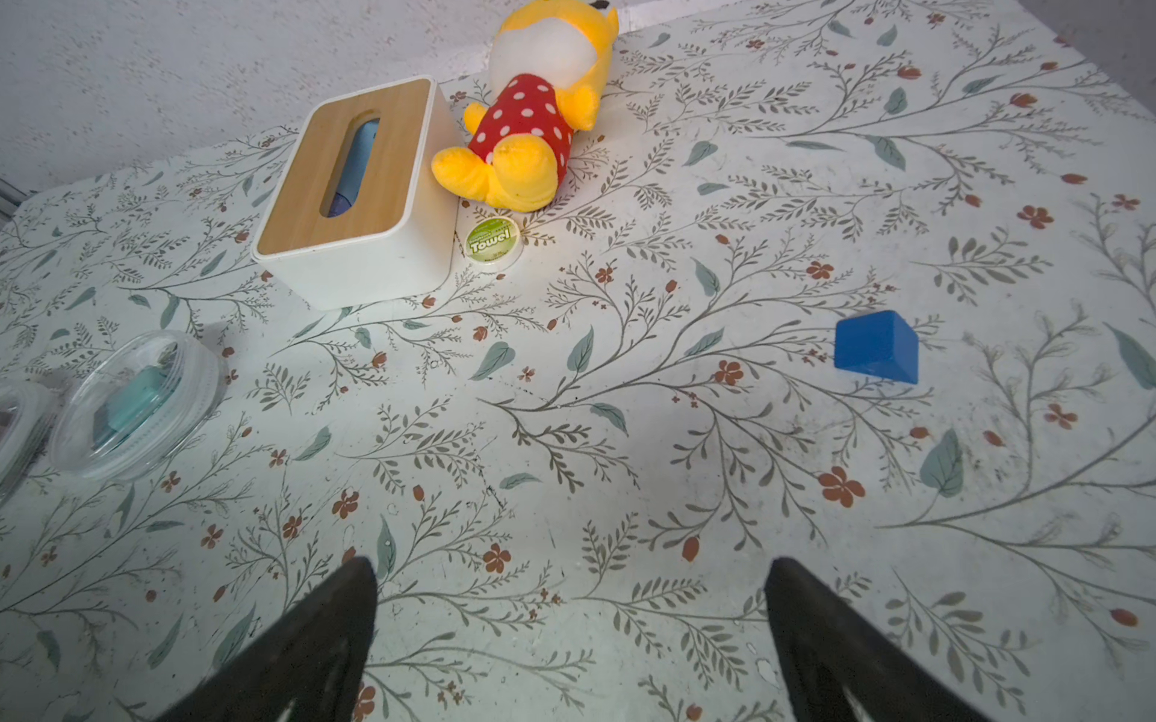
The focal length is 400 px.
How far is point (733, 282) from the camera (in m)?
0.270
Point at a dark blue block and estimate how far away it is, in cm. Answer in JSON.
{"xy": [876, 346], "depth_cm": 21.8}
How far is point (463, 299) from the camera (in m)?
0.309
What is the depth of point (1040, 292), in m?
0.228
